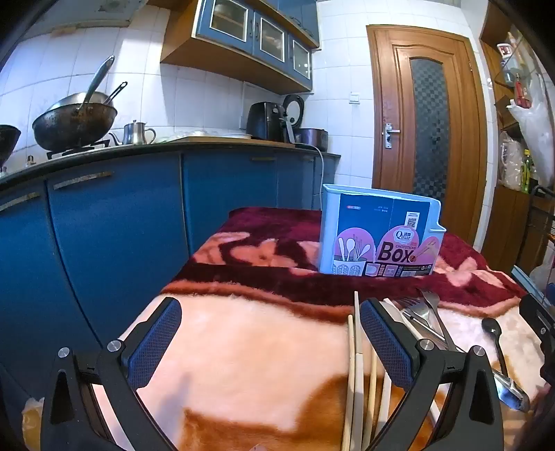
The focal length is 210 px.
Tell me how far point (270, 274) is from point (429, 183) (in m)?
1.432

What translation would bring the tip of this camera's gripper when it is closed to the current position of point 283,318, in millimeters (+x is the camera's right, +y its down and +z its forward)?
(10, 41, 59)

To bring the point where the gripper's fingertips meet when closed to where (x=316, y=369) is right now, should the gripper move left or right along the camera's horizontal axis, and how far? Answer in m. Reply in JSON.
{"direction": "right", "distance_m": 0.033}

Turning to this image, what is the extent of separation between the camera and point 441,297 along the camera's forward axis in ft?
0.655

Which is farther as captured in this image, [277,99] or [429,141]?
[277,99]

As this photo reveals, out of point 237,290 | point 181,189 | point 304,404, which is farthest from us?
point 181,189

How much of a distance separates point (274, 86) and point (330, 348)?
1689mm

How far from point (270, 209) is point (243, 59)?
940 millimetres

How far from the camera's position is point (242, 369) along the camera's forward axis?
0.446 feet

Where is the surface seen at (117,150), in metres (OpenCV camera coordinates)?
(-0.357, -0.198, 0.364)

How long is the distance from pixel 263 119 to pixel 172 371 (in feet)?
4.034

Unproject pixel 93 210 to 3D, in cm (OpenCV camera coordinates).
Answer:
(-41.5, -6.1, 36.2)

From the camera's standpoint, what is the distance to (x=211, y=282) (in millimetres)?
246

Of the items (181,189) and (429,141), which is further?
(429,141)

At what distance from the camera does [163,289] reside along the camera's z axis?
22.8 centimetres

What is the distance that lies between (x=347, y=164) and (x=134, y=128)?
1379mm

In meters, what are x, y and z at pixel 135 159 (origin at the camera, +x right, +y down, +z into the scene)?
(-0.337, -0.191, 0.419)

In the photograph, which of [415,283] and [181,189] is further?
[181,189]

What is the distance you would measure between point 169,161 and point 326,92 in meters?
1.417

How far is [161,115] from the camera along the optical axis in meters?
0.851

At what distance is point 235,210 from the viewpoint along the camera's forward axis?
1.909ft

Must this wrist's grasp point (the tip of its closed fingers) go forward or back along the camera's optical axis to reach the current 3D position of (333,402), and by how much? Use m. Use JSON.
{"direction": "back", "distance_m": 0.023}

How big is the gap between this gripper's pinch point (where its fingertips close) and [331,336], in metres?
0.080

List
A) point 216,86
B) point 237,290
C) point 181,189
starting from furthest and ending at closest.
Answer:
point 216,86, point 181,189, point 237,290

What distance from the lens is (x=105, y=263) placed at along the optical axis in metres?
0.411

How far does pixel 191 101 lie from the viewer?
0.962 meters

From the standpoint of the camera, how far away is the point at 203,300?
21.3 cm
